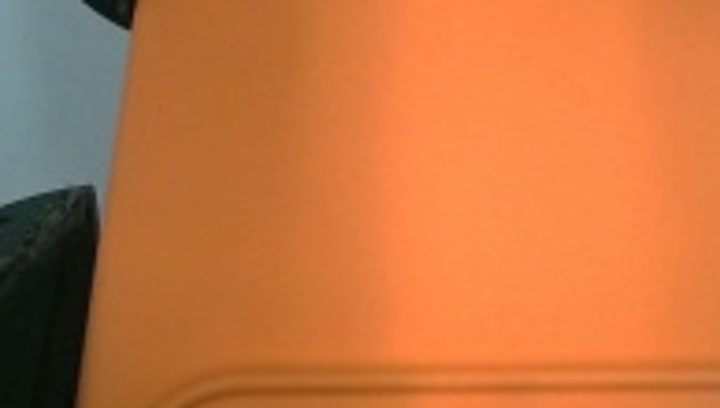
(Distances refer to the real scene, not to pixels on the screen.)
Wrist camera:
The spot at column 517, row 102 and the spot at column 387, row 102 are 1.3 cm apart.
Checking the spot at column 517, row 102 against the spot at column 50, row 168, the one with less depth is the spot at column 517, row 102.
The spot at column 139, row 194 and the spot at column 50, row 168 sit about 10.7 cm from each other.
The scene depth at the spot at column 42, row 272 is 7.7 cm.
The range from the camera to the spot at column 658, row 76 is 8.0 cm.
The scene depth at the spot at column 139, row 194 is 7.6 cm.
